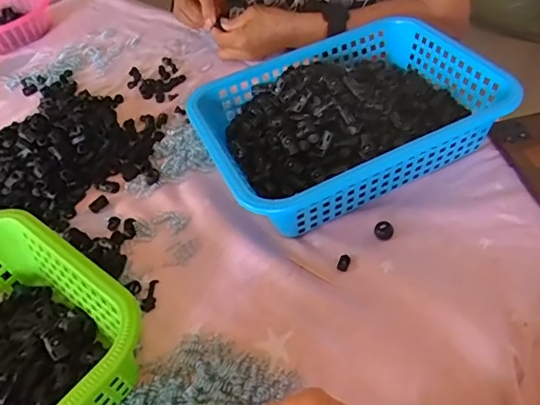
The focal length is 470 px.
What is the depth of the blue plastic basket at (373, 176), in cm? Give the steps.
Edges: (237, 202), (509, 72)
True size ≈ 32.4 cm
Size in the image = sqrt((509 - 237)^2 + (202 - 72)^2) = 301 px
Distance = focal length * true size / size in the image = 470 * 32.4 / 301 = 50.6 cm
